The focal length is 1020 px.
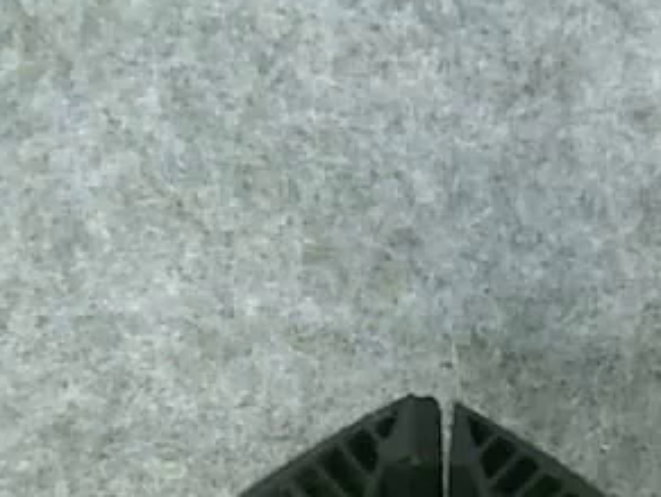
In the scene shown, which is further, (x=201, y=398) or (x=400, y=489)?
(x=201, y=398)

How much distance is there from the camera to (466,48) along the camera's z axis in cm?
14.3

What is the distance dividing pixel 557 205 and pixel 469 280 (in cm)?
1.6

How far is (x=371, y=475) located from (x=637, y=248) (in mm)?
50

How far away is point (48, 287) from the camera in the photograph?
15.0 centimetres

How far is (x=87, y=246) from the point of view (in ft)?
0.491

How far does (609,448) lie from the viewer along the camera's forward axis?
0.132m

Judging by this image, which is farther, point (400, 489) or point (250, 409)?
point (250, 409)

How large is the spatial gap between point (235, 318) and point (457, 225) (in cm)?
3.3

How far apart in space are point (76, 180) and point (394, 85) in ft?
0.151

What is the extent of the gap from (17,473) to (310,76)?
6.7cm

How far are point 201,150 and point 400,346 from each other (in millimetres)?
39

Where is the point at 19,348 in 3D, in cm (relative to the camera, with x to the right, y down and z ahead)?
(-4.2, 1.4, 14.9)

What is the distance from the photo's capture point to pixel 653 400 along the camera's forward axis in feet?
0.433

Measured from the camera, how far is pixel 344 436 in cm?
11.5

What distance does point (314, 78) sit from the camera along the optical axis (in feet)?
0.482

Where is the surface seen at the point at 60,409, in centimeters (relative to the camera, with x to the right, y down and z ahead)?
(-3.6, 2.2, 14.7)

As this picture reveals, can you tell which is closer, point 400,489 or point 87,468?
point 400,489

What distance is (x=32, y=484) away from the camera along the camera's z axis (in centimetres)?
14.7

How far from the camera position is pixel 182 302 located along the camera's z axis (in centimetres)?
14.6

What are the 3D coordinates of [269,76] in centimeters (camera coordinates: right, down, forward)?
(-0.8, -2.4, 14.8)
